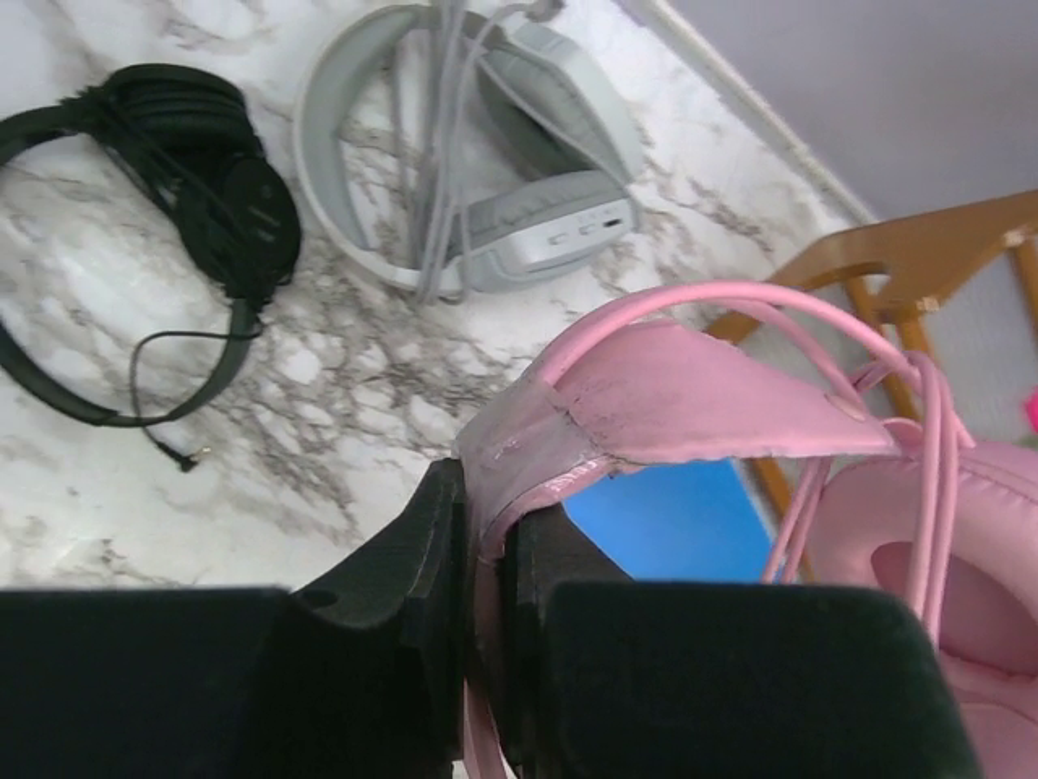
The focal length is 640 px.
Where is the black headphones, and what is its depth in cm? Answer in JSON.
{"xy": [171, 122], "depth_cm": 29.9}
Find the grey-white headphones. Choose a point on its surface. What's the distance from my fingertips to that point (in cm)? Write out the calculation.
Where the fingertips would meet: pixel (495, 478), depth: about 14.9 cm
Grey-white headphones: pixel (549, 98), depth: about 36.1 cm
Ahead = object depth - fingertip depth = 36.1 - 14.9 = 21.2 cm
Right of the fingertips: about 2.1 cm
Down from the fingertips: about -18.9 cm
Total distance = sqrt(ahead^2 + right^2 + down^2) = sqrt(21.2^2 + 2.1^2 + (-18.9)^2) = 28.5 cm
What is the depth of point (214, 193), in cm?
31.3
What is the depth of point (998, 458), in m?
0.187
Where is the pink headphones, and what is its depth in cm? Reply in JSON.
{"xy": [625, 393], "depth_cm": 12.2}
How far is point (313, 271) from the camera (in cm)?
39.4
